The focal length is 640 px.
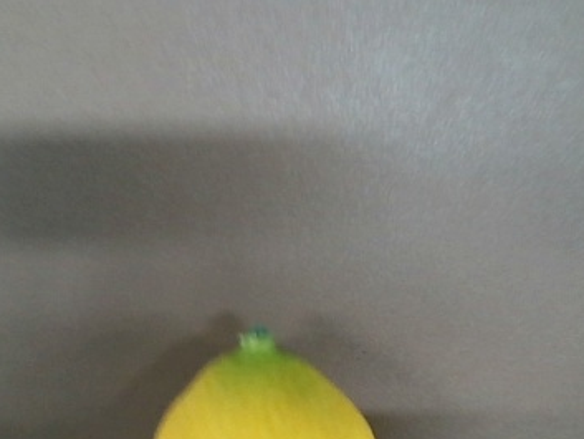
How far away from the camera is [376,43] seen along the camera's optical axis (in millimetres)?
170

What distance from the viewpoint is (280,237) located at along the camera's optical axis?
17.6 centimetres

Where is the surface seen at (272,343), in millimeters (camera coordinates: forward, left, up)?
(176, 6, -35)

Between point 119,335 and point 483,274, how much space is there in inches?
4.10

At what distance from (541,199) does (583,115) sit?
0.96 inches

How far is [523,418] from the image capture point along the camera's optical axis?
18.6 cm

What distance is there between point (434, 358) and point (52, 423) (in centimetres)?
11.3

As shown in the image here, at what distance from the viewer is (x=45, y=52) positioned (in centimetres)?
16.8

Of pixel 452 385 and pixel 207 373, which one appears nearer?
pixel 207 373

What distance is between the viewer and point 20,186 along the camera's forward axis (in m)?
0.173

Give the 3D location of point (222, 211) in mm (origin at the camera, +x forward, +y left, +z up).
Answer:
(175, 19, 2)

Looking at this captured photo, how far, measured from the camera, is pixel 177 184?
0.174 m

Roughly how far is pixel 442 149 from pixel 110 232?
0.093 metres

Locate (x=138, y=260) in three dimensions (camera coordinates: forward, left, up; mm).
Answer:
(177, 43, -12)

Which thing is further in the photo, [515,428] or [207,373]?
[515,428]

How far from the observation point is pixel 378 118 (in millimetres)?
173

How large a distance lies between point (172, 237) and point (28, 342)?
0.171 feet

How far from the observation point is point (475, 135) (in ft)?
0.570

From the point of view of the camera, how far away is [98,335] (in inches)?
7.06

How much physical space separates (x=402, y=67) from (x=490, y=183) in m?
0.039
